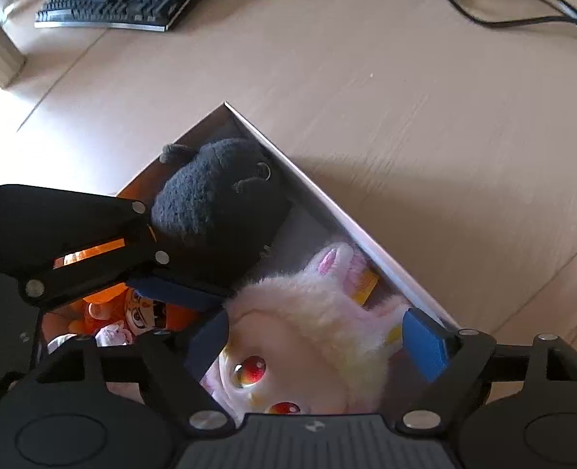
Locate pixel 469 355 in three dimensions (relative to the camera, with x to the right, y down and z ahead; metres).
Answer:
(0.045, 0.031, 0.080)

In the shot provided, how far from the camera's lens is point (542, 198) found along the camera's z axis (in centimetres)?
21.1

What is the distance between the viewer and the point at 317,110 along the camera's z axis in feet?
0.901

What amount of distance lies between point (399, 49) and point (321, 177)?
0.478 ft

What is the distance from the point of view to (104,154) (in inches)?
12.37

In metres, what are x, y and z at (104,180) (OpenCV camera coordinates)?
(-0.171, -0.049, 0.302)

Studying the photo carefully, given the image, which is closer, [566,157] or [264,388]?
[264,388]

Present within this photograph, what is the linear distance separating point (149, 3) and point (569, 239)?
0.486 metres

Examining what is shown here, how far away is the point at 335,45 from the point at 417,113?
105 mm

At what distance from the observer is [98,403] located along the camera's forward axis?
5.6 centimetres

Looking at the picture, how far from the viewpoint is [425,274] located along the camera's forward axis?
215 mm

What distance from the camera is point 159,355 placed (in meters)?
0.083

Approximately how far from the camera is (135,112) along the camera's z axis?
0.324m

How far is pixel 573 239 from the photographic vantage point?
196mm

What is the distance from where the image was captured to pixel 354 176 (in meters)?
0.248

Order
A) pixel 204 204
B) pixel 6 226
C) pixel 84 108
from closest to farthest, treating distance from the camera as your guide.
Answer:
1. pixel 6 226
2. pixel 204 204
3. pixel 84 108

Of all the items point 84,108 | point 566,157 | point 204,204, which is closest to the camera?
point 204,204

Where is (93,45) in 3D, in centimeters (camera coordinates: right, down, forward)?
(-27.3, -25.6, 39.8)

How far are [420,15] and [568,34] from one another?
164 mm

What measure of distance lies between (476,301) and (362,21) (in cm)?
27.1

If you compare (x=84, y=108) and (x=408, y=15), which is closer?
(x=408, y=15)

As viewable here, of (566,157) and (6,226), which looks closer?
(6,226)

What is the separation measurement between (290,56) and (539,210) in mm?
246
